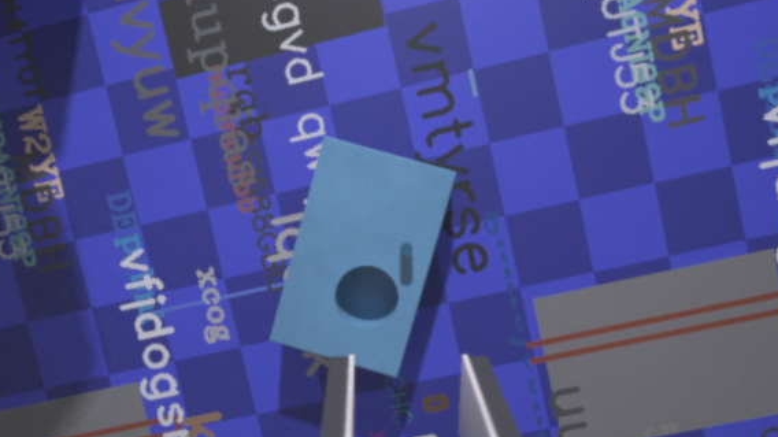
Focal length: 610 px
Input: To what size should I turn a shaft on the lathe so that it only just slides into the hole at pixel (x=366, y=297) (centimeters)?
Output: 3 cm
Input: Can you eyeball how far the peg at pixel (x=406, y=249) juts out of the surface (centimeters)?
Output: 1 cm
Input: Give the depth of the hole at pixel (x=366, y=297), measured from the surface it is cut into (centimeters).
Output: 2 cm
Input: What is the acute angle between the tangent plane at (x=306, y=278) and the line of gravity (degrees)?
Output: 90°
